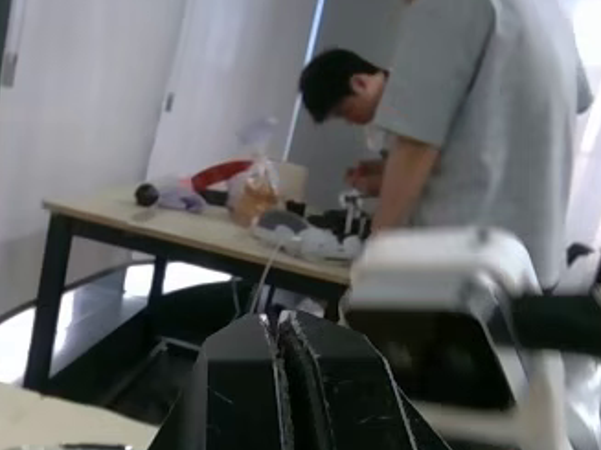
**Question:** Estimate how far pixel (522, 17) lies from pixel (581, 436) in the physical scene.
(1) 1.070 m
(2) 0.742 m
(3) 1.543 m
(4) 2.225 m
**Answer:** (1)

**Question:** Estimate how far pixel (541, 348) lies from pixel (487, 357) in the physical scene. (Unit: meters)
**Answer:** 0.015 m.

**Question:** Estimate how far pixel (489, 81) lies from pixel (570, 406) in the physical scene.
(1) 1.044 m
(2) 3.083 m
(3) 0.608 m
(4) 1.794 m
**Answer:** (1)

**Question:** In this picture, how far from the camera is pixel (581, 436)?
(1) 0.677 m
(2) 0.306 m
(3) 0.206 m
(4) 0.455 m
**Answer:** (3)

**Question:** distance camera pixel (522, 17)
(1) 2.466 m
(2) 0.560 m
(3) 0.267 m
(4) 1.175 m
**Answer:** (4)

**Question:** depth of pixel (489, 81)
(1) 0.801 m
(2) 1.182 m
**Answer:** (2)

